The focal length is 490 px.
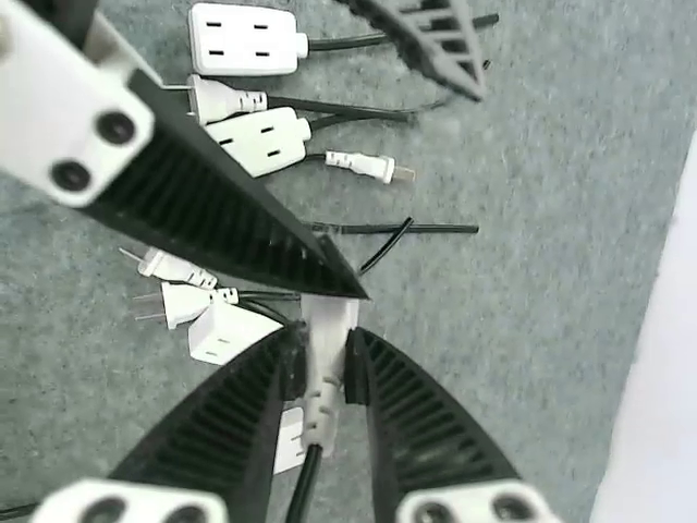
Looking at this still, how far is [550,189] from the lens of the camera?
1.128 feet

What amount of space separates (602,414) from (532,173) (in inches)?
8.39

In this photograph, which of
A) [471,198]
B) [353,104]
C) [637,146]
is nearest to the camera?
[353,104]

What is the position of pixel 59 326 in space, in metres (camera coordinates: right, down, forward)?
(-0.151, 0.032, 0.248)

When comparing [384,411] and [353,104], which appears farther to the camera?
[353,104]

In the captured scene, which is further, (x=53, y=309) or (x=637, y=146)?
(x=637, y=146)

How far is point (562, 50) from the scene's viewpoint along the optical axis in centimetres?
32.7

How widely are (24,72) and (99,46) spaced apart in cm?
1.8

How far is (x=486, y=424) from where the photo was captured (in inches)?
14.25

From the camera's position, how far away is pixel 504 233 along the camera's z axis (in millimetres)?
336

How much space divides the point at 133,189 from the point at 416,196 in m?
0.237

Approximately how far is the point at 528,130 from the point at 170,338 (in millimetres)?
260

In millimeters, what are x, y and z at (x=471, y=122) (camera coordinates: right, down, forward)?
(71, -88, 311)

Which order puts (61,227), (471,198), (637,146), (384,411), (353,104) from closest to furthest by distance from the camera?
1. (384,411)
2. (61,227)
3. (353,104)
4. (471,198)
5. (637,146)

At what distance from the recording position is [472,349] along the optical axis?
34.4cm

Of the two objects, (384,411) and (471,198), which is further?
(471,198)

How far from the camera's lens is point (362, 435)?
33.2 centimetres

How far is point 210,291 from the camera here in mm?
273

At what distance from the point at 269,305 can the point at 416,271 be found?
9.6 centimetres

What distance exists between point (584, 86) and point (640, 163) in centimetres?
8.0

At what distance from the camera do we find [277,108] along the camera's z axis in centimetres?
26.5

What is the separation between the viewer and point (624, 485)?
0.411 metres

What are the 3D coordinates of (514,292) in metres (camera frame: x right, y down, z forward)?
(0.111, 0.022, 0.348)
